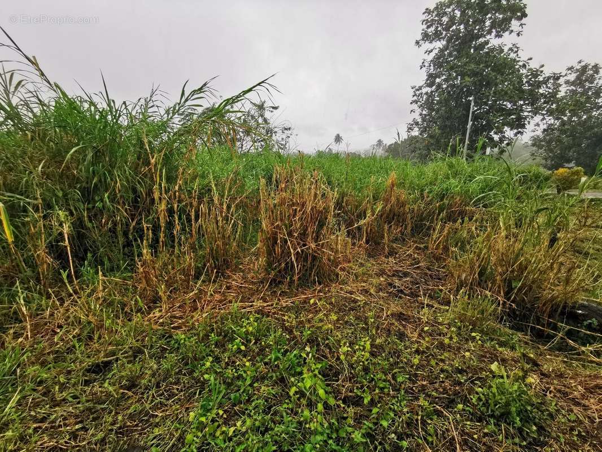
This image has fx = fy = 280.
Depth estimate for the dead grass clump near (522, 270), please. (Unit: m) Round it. 2.7 m
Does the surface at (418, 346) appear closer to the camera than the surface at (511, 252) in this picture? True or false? true
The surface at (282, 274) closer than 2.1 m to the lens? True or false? false
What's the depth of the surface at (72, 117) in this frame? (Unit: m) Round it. 2.9 m
